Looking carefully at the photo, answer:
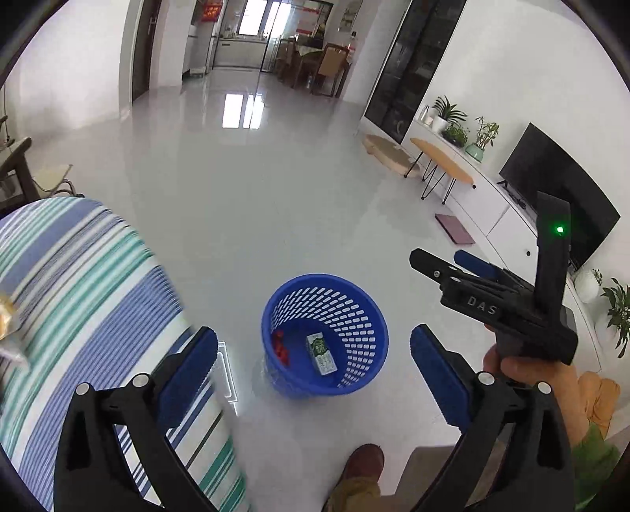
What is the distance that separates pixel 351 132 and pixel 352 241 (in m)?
1.530

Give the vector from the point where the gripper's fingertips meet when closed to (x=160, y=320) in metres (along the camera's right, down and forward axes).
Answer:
(-0.122, 0.009, 0.030)

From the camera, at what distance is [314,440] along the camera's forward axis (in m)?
0.494

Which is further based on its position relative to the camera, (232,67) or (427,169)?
(232,67)

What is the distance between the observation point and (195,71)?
2547 millimetres

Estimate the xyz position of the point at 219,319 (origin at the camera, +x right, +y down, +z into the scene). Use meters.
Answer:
(-0.271, 0.156, 0.644)

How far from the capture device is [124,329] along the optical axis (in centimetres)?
14.4

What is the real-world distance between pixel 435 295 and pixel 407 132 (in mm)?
1657

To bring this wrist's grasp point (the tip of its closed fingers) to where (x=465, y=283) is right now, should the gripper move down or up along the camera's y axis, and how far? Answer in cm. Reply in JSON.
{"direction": "up", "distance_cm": 2.2}

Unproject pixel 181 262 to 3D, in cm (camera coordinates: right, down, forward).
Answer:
(-44.1, -0.6, 72.1)

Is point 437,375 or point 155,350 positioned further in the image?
point 155,350

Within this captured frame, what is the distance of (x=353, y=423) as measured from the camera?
546 mm

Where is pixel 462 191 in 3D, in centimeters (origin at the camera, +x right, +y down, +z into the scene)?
(105.3, -52.1, 144.7)

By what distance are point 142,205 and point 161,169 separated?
306 mm

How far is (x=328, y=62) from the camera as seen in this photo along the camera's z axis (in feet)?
8.525

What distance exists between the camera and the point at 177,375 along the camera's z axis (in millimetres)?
71

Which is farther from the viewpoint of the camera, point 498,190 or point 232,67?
point 232,67

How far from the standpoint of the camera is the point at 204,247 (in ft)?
2.579

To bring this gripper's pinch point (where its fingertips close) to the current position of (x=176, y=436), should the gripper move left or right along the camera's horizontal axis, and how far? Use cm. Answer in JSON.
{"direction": "left", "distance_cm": 9.2}

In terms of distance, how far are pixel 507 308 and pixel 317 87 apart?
4038mm

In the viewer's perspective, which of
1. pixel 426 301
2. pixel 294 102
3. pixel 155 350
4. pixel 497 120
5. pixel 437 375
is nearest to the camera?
pixel 437 375

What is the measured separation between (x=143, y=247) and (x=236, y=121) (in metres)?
1.831

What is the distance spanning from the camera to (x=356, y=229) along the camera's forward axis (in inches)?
42.39

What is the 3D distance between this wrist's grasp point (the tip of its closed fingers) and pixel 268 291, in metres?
0.638

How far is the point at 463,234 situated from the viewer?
136.3 centimetres

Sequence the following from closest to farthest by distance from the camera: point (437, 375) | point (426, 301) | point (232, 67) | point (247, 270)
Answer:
1. point (437, 375)
2. point (247, 270)
3. point (426, 301)
4. point (232, 67)

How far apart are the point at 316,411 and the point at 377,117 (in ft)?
8.562
